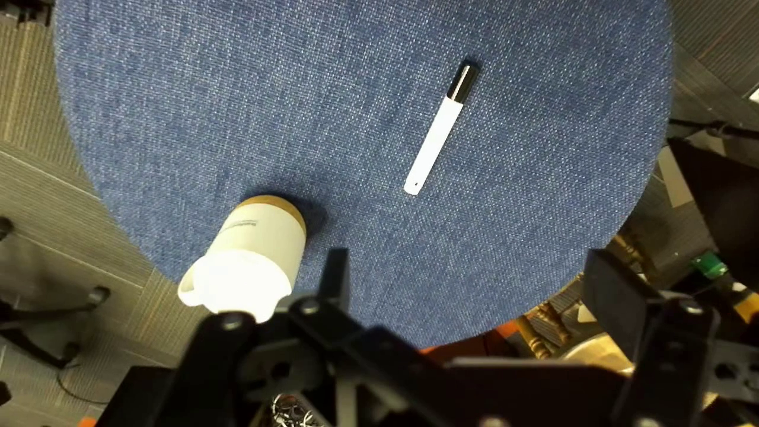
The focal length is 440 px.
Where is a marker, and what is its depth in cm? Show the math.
Position in the image: (454, 98)
Opposite edges: (407, 193), (472, 63)
Size in pixels = √((472 - 407)² + (193 - 63)²) = 145 px
Physical size ≈ 13.9 cm
Distance from the camera = focal length × physical size / size in pixels = 440 × 13.9 / 145 = 42.2 cm
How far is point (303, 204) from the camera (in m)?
0.473
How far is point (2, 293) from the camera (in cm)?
153.3
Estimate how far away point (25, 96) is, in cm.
114.9
